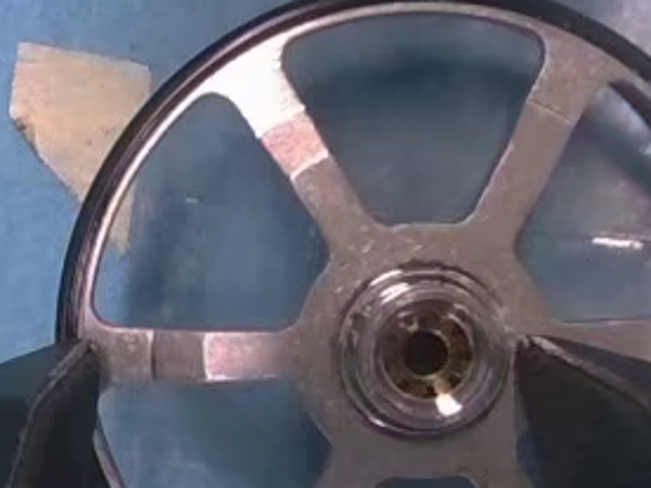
Of the surface at <10, 392> and the spoked rotor near <418, 340>, the shallower in depth is the surface at <10, 392>.
The 3D distance between the surface at <423, 175> and the spoked rotor near <418, 340> comes to 3.0 cm.
In this image, the depth of the surface at <220, 333> is roughly 12.0 cm.
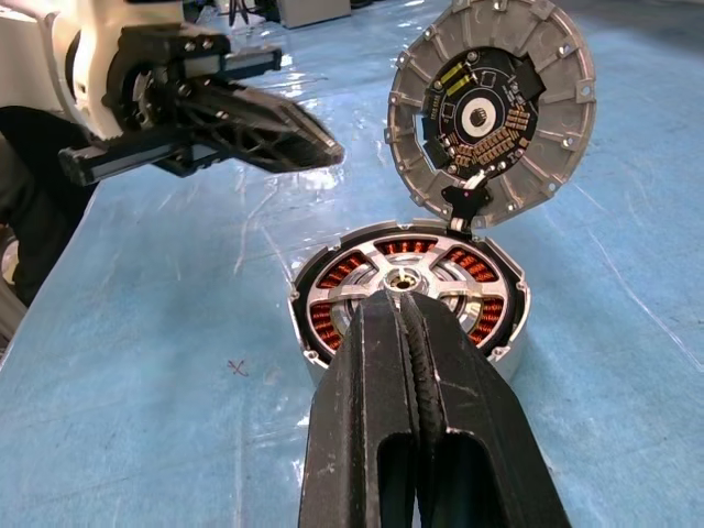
Of the surface at <692, 223> and the spoked rotor near <398, 264>, the shallower in depth is the spoked rotor near <398, 264>.
The 3D distance between the spoked rotor near <398, 264> and the surface at <432, 121> comes to 6.4 cm.
In this image, the depth of the surface at <386, 40> is roughly 62.1 cm.
